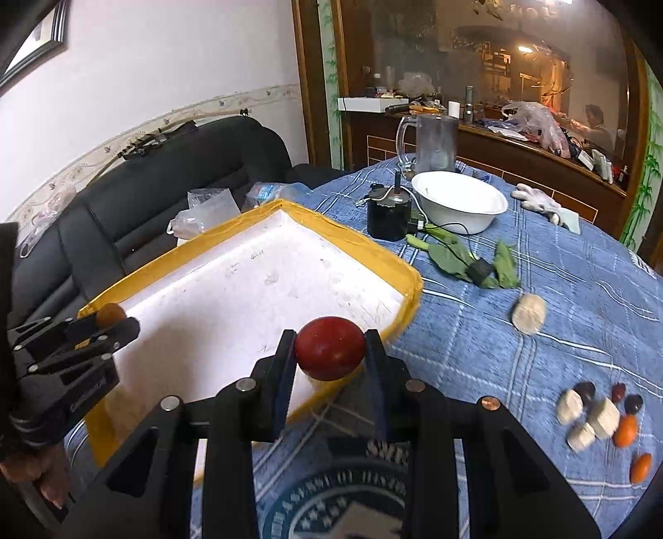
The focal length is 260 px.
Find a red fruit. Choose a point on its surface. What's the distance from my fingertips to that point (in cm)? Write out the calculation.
Where the fingertips would meet: at (330, 344), depth ≈ 12.9 cm
Red fruit: at (330, 348), depth ≈ 9.7 cm
Ahead = object depth - fingertip depth = 9.7 - 12.9 = -3.2 cm
Right of the fingertips ≈ 0.0 cm
Down from the fingertips ≈ -0.7 cm
Straight-line distance = sqrt(ahead^2 + right^2 + down^2) = sqrt((-3.2)^2 + 0.0^2 + (-0.7)^2) = 3.3 cm
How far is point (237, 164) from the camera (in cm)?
96.5
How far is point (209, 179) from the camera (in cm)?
88.8
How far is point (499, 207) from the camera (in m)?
0.30
